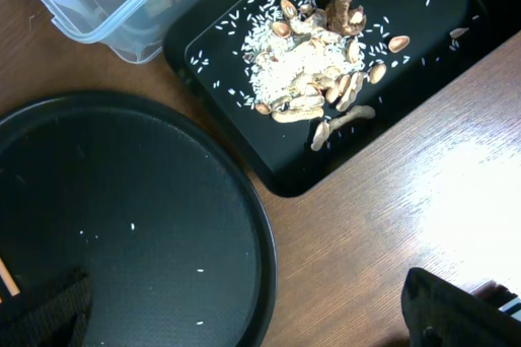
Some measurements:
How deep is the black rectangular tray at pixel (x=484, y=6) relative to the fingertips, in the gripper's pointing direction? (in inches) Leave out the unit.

10

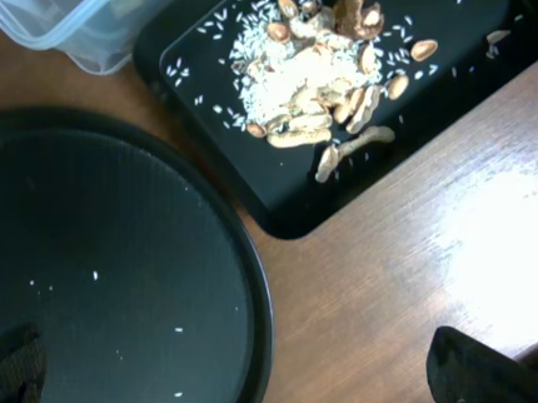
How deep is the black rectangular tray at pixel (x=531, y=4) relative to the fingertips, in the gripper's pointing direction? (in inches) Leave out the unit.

10

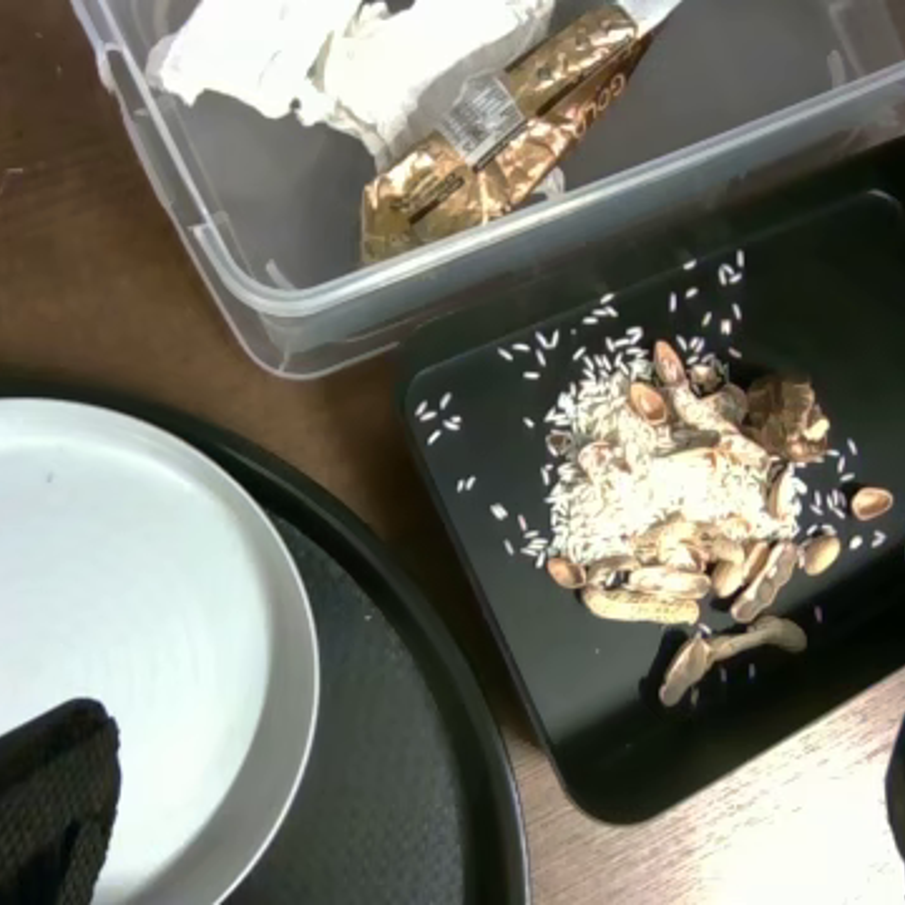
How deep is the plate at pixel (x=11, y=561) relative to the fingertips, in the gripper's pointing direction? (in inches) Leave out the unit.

6

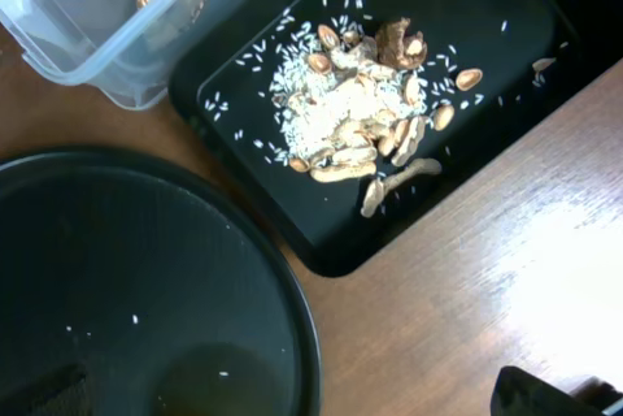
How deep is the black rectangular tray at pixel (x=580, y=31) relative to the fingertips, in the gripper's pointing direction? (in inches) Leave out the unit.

10

